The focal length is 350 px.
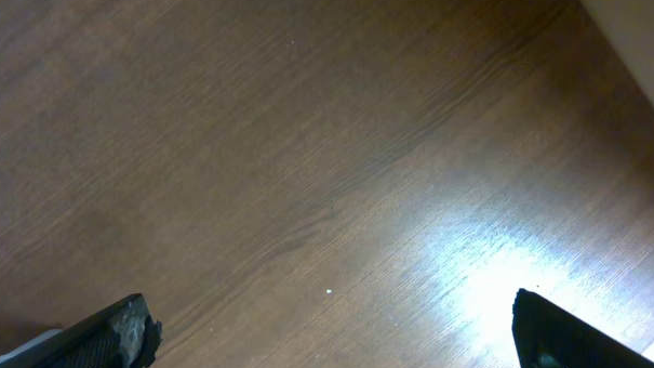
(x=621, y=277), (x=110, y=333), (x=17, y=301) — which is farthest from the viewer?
(x=621, y=277)

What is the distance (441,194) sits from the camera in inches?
15.61

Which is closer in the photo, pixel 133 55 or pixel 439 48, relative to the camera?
pixel 133 55

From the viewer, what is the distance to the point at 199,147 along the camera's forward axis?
362 mm

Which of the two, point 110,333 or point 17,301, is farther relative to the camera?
point 17,301

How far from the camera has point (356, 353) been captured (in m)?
0.388

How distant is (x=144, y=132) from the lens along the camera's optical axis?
35.5 cm

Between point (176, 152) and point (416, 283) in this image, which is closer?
point (176, 152)

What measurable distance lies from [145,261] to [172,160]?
0.108 meters

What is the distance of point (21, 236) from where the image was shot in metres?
0.341

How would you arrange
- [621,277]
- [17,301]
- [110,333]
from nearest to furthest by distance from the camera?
1. [110,333]
2. [17,301]
3. [621,277]

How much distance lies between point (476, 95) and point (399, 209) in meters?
0.155

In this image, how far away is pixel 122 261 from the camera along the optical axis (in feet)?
1.161

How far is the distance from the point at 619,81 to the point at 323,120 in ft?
1.172

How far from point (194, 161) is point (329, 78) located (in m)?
0.168

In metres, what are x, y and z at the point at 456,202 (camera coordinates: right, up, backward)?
(0.146, -0.021, -0.399)

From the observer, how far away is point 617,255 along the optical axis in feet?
1.397

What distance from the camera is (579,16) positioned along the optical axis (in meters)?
0.414

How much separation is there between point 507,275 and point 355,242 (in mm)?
185

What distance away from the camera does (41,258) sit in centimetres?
34.4

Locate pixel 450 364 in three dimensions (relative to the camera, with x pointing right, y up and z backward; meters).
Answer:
(0.141, -0.206, -0.402)

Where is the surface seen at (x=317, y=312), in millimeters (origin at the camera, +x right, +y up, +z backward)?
(-11, -140, -381)

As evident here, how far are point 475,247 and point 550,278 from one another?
10.3cm
